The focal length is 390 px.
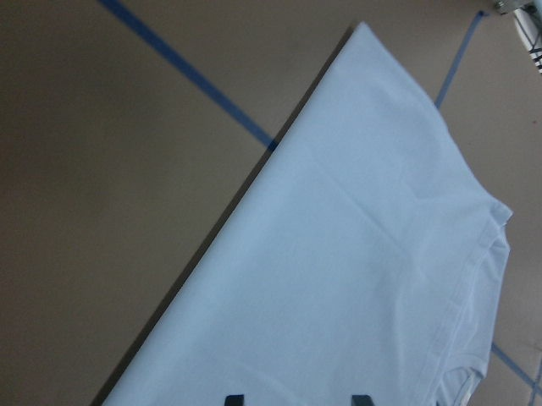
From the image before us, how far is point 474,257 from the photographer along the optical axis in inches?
18.70

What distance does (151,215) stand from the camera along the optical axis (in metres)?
0.265

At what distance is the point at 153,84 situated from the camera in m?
0.267

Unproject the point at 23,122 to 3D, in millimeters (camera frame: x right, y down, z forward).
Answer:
(-142, -48, 225)

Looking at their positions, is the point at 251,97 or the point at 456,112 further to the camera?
the point at 456,112

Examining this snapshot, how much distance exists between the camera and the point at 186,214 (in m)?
0.279

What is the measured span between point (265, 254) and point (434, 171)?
0.234m

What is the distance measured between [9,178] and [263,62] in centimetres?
19.7

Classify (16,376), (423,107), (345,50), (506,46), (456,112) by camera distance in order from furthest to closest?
(506,46) → (456,112) → (423,107) → (345,50) → (16,376)

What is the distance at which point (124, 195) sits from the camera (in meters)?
0.256

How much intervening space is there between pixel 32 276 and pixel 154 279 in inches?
2.81

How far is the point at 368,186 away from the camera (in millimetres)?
380

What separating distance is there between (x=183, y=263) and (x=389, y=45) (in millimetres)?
299

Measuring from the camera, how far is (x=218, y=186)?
293 mm

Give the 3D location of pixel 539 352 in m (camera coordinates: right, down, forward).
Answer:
(0.391, 0.215, 0.572)

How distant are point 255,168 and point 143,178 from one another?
0.088 metres

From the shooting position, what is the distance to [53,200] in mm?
233

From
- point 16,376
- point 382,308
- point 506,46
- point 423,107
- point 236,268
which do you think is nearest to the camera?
point 16,376

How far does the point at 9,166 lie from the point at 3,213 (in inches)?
1.06

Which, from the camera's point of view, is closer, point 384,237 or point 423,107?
point 384,237

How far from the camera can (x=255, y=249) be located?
0.309 meters

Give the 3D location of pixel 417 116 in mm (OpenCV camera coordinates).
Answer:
(156, -95, 421)

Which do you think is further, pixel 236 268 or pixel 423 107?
pixel 423 107
